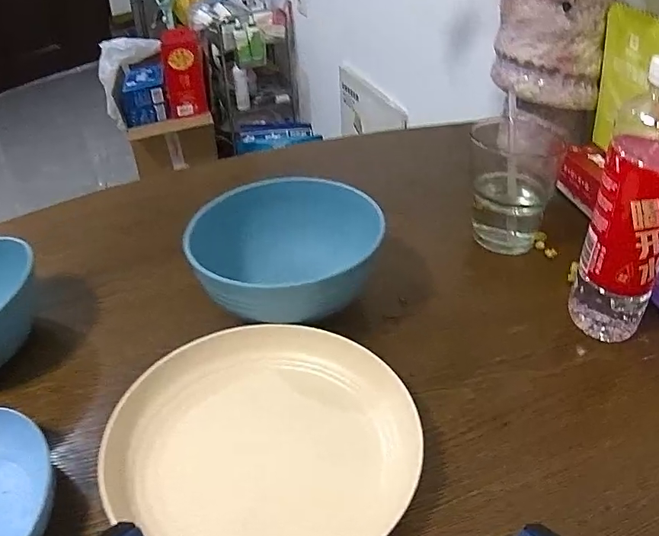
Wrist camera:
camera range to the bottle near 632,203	0.351 metres
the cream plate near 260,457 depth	0.344 metres
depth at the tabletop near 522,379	0.395 metres
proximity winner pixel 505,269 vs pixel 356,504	pixel 356,504
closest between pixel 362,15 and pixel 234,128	pixel 362,15
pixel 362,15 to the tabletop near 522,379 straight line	1.200 metres
